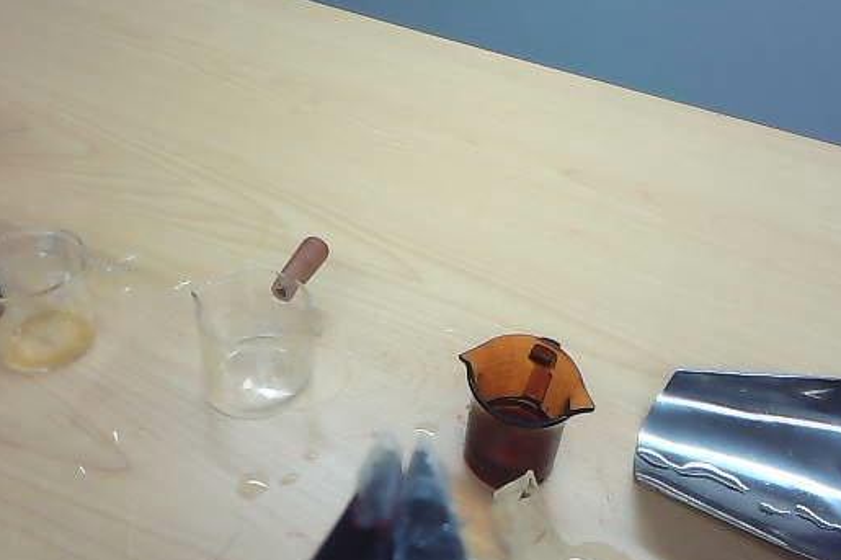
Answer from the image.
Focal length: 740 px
I need the width of the cup @ (x=257, y=333). (in centimeters) Reply in plain English. The cup @ (x=257, y=333): about 7.0 centimeters.
